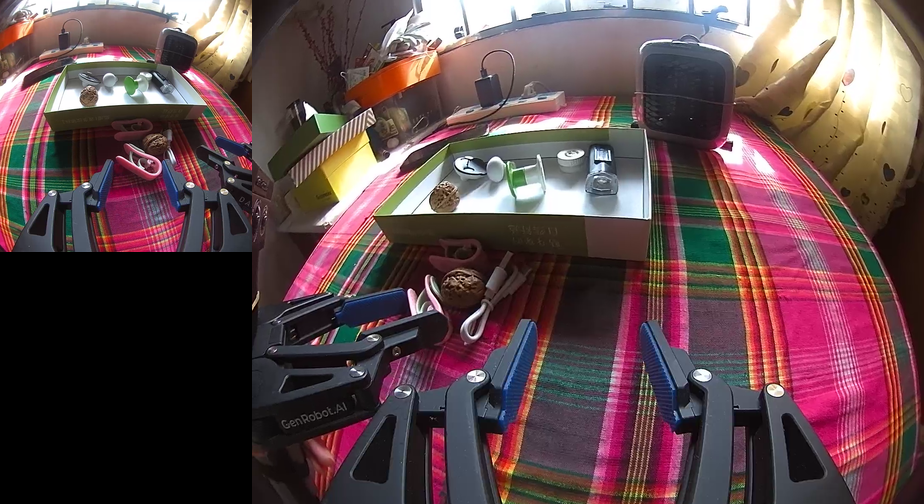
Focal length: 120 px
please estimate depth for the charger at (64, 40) approx. 312 mm
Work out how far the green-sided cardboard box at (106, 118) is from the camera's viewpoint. approx. 144 mm
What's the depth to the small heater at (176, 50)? approx. 262 mm
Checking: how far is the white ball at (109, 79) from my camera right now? approx. 204 mm
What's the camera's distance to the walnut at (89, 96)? approx. 159 mm
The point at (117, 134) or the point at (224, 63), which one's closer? the point at (117, 134)
